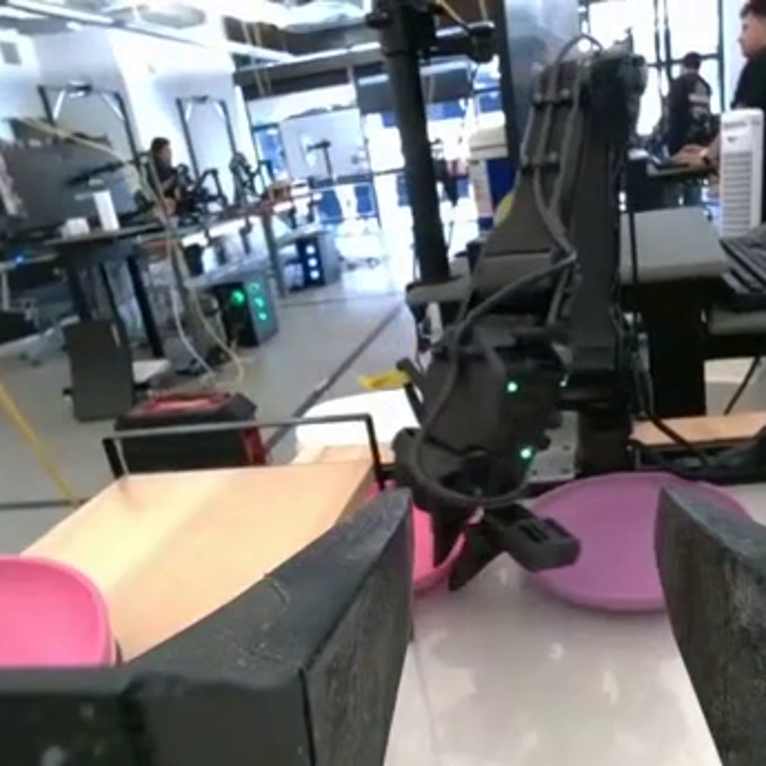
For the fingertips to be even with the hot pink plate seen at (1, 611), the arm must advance 156 mm.
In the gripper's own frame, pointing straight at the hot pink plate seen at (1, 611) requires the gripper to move down.
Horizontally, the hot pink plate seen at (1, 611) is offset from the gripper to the left.
